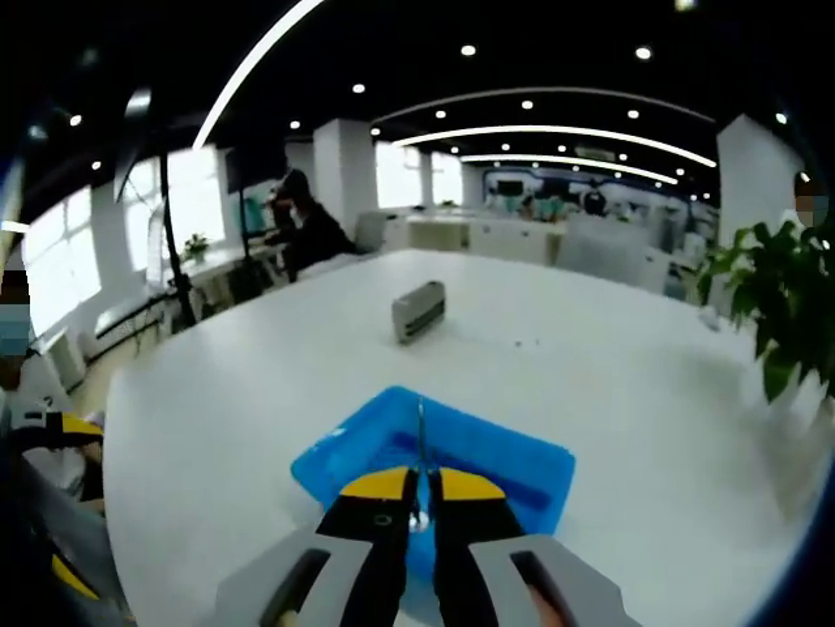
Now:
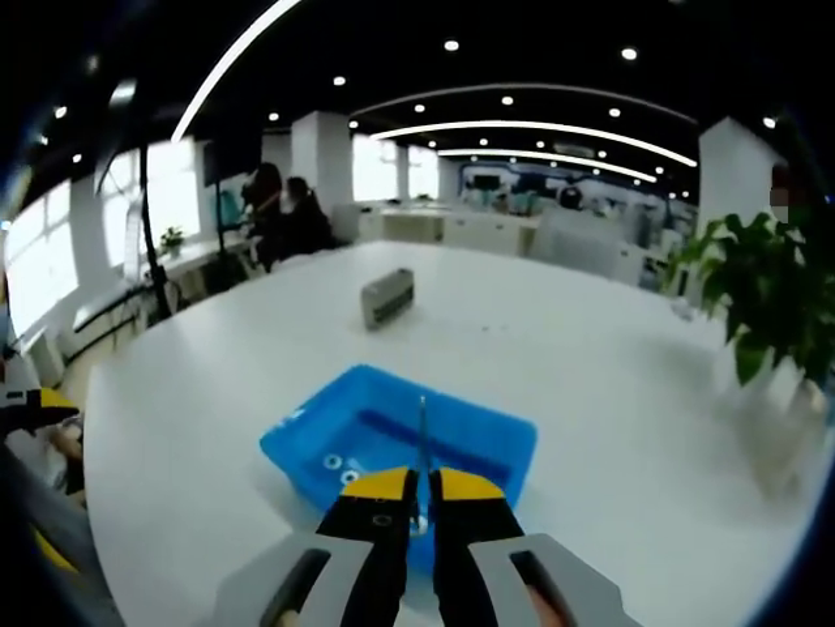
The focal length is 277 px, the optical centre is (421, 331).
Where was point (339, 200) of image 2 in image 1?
[364, 207]
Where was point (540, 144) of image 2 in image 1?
[562, 148]
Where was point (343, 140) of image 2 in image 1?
[366, 147]
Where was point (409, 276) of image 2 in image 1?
[440, 289]
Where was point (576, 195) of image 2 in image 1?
[599, 199]
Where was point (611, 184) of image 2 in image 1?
[633, 188]
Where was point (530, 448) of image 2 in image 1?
[568, 477]
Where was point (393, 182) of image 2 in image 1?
[417, 188]
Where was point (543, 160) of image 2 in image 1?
[565, 164]
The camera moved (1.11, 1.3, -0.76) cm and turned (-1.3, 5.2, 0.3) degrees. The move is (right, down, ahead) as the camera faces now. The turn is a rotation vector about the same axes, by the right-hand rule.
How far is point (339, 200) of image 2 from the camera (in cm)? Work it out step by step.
Match in image 1: (364, 207)
Lens distortion: too large to triangulate
Depth ≈ 337.2 cm
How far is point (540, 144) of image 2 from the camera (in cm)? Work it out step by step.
Match in image 1: (562, 148)
Lens distortion: too large to triangulate
Depth ≈ 386.2 cm
